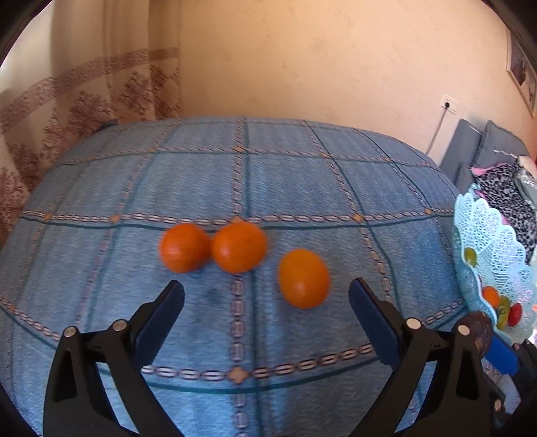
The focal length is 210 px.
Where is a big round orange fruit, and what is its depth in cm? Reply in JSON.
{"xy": [239, 244], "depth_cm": 14.0}
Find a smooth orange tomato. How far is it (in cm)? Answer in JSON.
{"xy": [302, 272], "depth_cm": 12.8}
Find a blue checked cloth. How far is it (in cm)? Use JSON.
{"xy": [245, 363], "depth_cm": 10.7}
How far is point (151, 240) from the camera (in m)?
0.157
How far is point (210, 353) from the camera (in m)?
0.110
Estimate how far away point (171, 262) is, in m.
0.128
